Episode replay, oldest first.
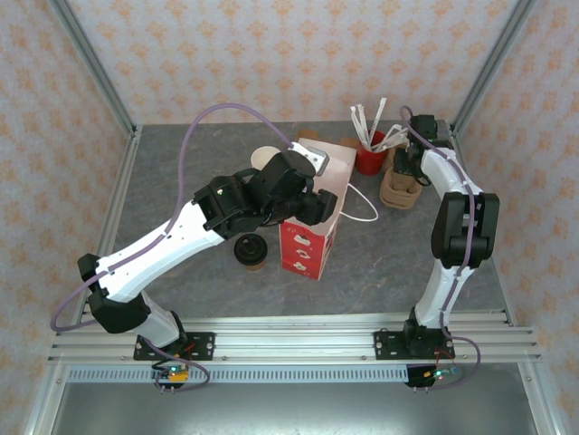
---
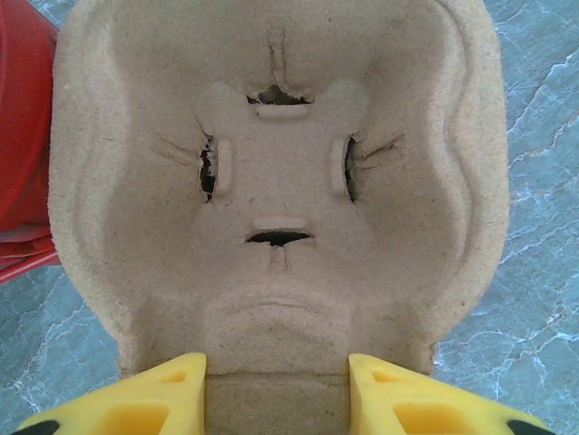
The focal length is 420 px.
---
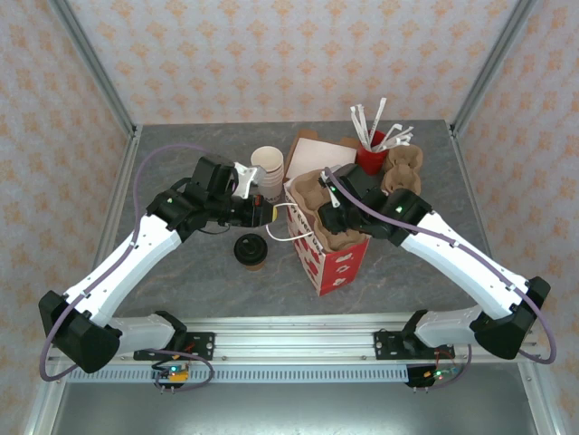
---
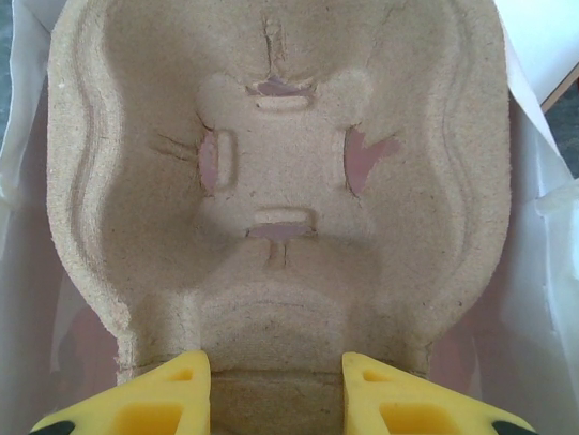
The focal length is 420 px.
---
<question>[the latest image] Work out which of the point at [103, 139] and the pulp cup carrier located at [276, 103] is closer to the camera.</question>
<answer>the point at [103, 139]</answer>
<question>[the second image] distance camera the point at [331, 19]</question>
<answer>About 11.1 cm.</answer>
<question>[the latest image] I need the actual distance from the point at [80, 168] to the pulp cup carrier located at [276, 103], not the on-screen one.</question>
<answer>My estimate is 6.1 cm.</answer>
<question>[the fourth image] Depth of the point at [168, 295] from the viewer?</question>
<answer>The camera is 9.9 cm from the point at [168, 295].</answer>
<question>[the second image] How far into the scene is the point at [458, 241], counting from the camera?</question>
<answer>Maybe 9.1 cm.</answer>
